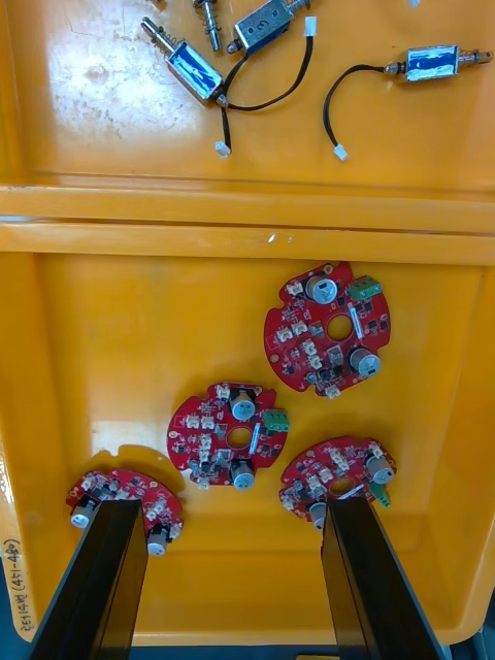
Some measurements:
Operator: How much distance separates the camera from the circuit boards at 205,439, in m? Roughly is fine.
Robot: approximately 0.29 meters
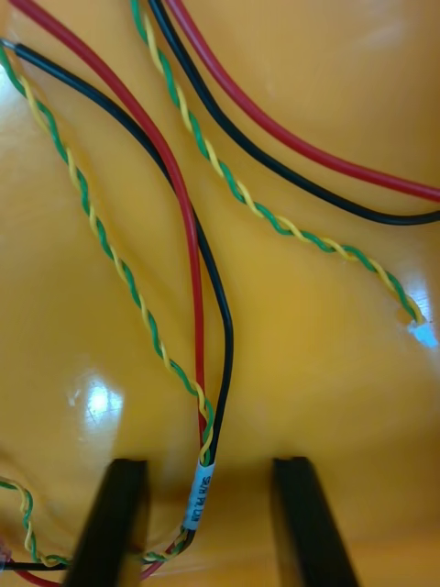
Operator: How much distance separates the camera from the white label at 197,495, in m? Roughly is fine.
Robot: approximately 0.09 meters
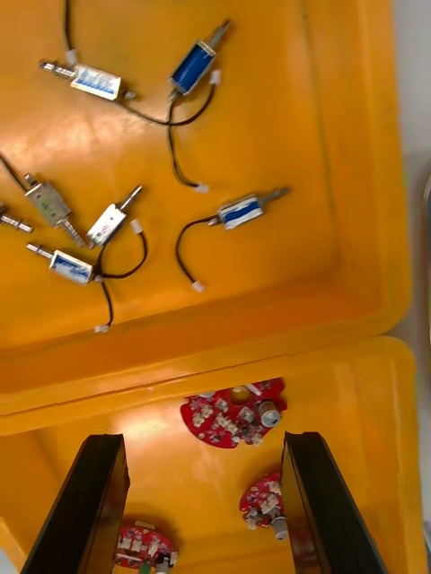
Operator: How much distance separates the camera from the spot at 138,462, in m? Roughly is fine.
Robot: approximately 0.34 meters
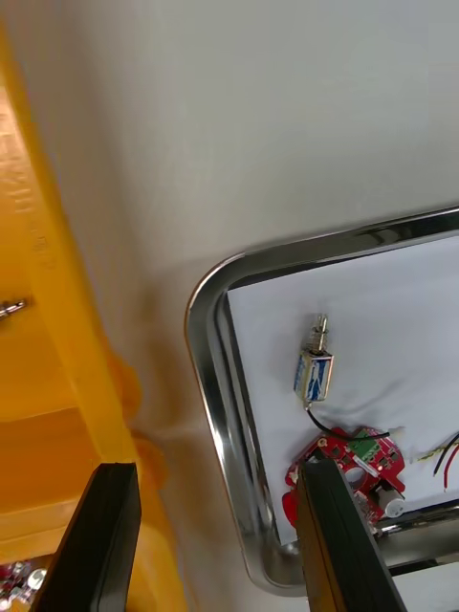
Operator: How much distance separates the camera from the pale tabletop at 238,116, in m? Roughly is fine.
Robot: approximately 0.18 meters
